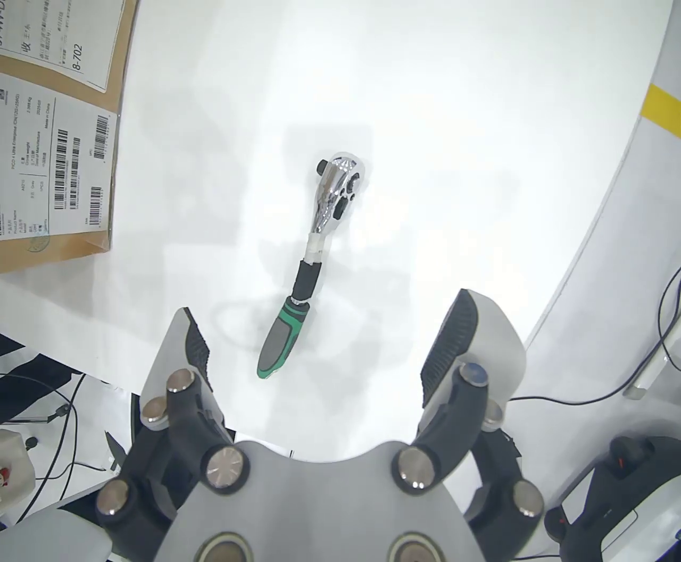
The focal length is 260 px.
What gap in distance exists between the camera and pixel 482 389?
70mm

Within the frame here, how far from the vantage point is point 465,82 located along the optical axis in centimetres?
17.0

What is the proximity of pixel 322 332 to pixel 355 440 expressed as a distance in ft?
0.438

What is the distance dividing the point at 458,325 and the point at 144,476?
4.05 inches

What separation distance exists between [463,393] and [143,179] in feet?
0.918

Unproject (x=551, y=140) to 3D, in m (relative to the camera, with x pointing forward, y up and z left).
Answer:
(0.174, 0.103, -0.158)

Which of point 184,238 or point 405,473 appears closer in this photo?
point 405,473

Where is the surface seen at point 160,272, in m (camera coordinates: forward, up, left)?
(0.245, 0.008, 0.168)

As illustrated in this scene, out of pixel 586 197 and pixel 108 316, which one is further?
pixel 108 316

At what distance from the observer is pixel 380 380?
252 mm

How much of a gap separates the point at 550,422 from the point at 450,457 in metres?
1.281

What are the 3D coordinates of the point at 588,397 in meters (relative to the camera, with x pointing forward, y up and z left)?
(0.886, -0.427, -0.938)

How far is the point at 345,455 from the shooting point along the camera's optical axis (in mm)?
287

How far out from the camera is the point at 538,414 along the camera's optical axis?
0.929 meters

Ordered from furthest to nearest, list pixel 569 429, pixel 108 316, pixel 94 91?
pixel 569 429
pixel 108 316
pixel 94 91

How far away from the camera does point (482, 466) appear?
74 millimetres

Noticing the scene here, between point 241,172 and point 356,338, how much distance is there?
176mm

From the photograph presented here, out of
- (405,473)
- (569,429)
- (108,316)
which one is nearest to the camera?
(405,473)

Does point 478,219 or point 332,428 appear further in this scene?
point 332,428

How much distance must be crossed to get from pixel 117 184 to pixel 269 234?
0.149 meters

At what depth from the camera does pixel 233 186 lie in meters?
0.212

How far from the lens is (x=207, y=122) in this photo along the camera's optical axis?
19.8 cm

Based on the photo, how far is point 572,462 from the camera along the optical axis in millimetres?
969
